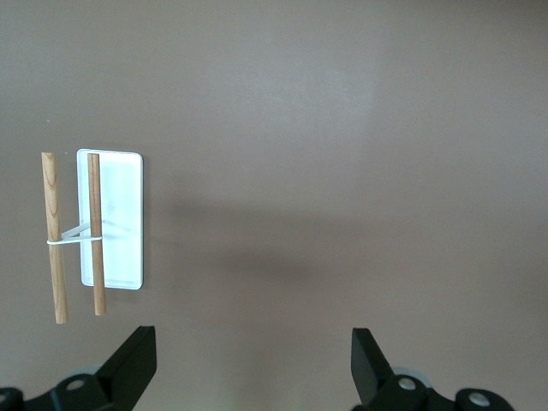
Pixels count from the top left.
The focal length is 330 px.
From the lens, the surface at (318, 273) is about 58.1 centimetres away.
Measured from the camera, the surface at (250, 335) is 60.6 centimetres away.
Measured from the camera, the surface at (456, 309) is 59.1 centimetres away.
The depth of the surface at (503, 133) is 53.1 centimetres.
